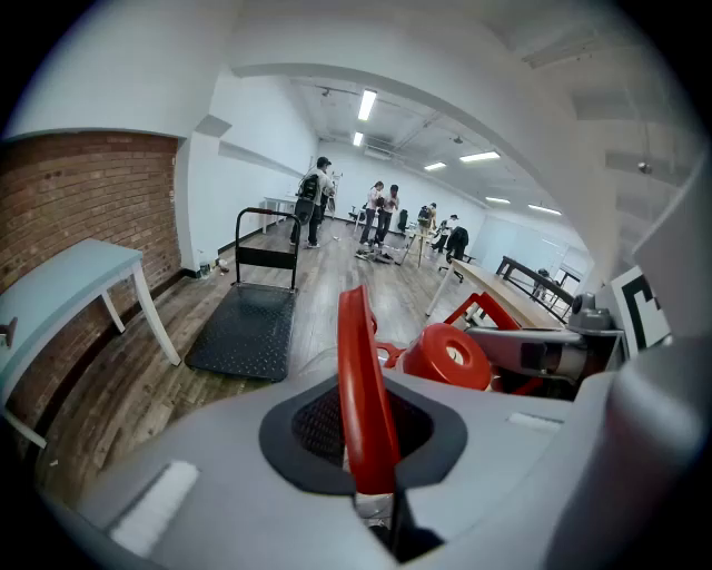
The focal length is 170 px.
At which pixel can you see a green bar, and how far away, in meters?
No green bar in this image.
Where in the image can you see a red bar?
362,401
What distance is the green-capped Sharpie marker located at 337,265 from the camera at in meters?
Not in the image.
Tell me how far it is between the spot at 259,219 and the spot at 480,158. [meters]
5.12
